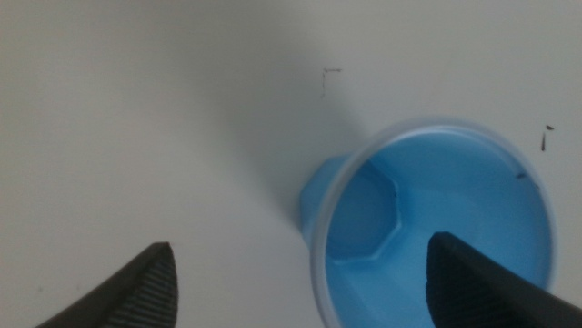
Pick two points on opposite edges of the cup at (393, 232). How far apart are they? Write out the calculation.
Physical span ≈ 11.5 cm
Endpoints: (310, 260), (539, 184)
Span in pixels = √((539 − 310)² + (260 − 184)²) = 241 px
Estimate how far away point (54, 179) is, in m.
0.157
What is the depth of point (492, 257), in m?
0.145
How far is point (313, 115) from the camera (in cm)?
17.6
